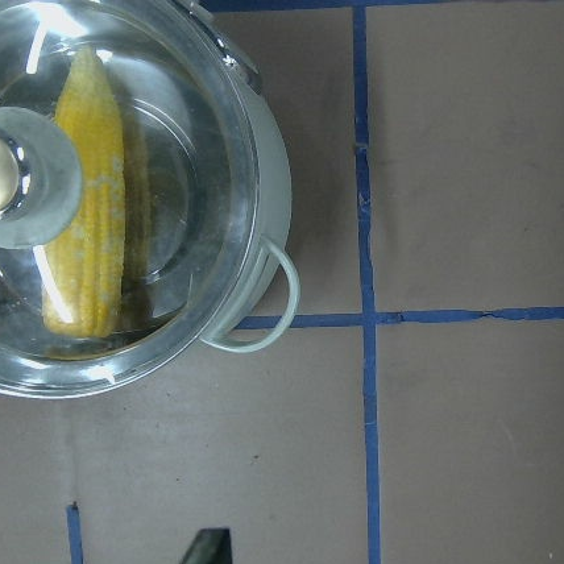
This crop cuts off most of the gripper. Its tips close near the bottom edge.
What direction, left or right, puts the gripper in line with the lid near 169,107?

Left.

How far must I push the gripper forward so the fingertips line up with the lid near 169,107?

~11.1 inches.

